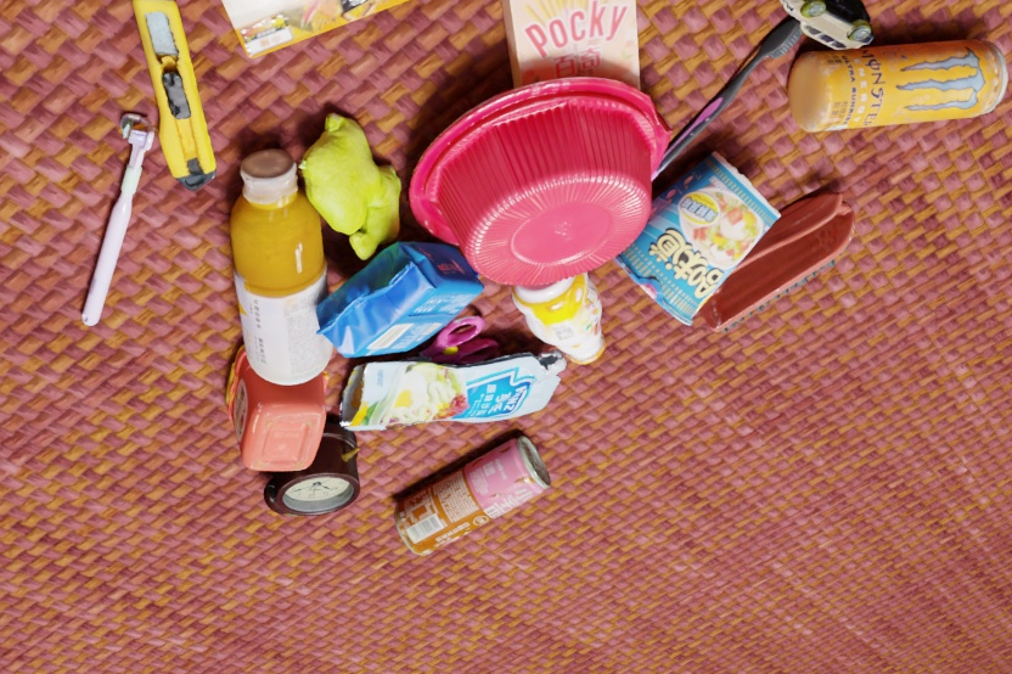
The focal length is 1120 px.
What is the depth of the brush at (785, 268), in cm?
91.6
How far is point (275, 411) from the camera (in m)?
0.868
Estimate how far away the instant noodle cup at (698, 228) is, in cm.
86.4
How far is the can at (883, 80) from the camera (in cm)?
82.0
